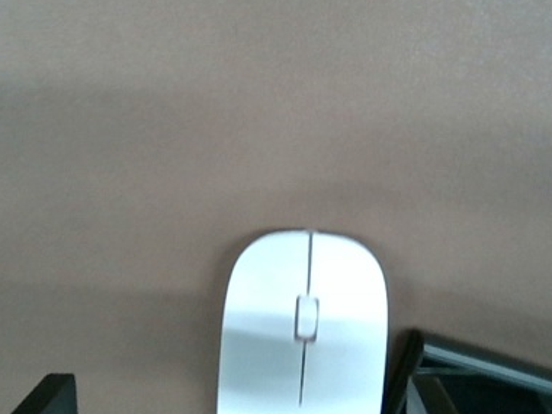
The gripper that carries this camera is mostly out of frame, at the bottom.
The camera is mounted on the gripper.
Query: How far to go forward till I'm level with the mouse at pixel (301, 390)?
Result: roughly 25 millimetres
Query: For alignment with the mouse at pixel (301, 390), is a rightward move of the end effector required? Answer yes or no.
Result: yes
